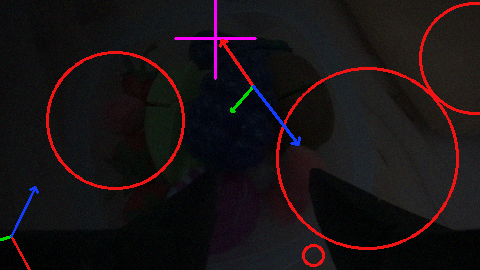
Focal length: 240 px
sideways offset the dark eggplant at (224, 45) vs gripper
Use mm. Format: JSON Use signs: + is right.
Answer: {"right_mm": -22}
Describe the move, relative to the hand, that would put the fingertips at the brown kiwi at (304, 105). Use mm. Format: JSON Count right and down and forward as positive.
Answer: {"right_mm": 24, "down_mm": -25, "forward_mm": 36}
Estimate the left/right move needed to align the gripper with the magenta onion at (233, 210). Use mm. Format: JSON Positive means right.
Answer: {"right_mm": -14}
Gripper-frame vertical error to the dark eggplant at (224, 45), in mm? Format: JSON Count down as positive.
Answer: {"down_mm": -56}
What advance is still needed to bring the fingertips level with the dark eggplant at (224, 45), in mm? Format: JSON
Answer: {"result_mm": 83}
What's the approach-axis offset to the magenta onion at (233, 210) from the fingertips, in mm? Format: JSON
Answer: {"result_mm": 7}
